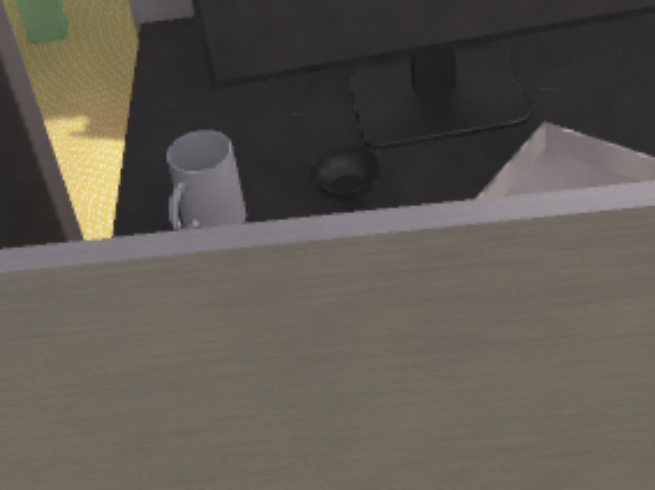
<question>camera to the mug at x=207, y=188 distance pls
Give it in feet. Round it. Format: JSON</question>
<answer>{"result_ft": 5}</answer>
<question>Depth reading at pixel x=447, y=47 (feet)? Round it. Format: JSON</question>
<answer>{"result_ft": 5}</answer>
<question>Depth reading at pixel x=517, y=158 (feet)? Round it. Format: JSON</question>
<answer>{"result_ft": 5}</answer>
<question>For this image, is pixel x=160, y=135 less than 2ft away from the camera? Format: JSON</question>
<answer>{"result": false}</answer>
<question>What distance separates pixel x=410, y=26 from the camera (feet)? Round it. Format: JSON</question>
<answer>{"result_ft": 5}</answer>
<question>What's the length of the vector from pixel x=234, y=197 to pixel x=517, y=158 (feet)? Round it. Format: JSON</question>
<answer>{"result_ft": 1}</answer>
